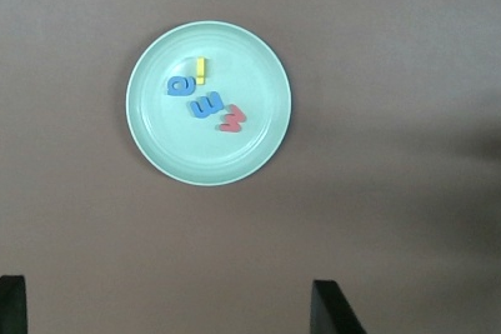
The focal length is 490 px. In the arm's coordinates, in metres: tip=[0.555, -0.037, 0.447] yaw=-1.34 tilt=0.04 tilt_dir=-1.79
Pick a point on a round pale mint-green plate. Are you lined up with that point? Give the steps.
Round pale mint-green plate: pixel (184, 145)
Spot straight below the gripper: (179, 132)
Error right in the picture: about 0.005 m
Error up in the picture: about -0.017 m
Picture right, in the arm's axes = (cos(yaw), sin(yaw)) = (cos(-1.34), sin(-1.34)) = (0.229, -0.973)
Picture up, in the arm's axes = (-sin(yaw), cos(yaw)) = (0.973, 0.229)
Move = error right * picture right + error up * picture up = 0.005 * (0.229, -0.973) + (-0.017) * (0.973, 0.229) = (-0.015, -0.009) m
New position = tip + move = (0.555, -0.037) + (-0.015, -0.009) = (0.540, -0.046) m
Distance to move = sqrt((-0.015)^2 + (-0.009)^2) = 0.017 m
Lined up (within 0.02 m)? 0.017 < 0.02, so yes
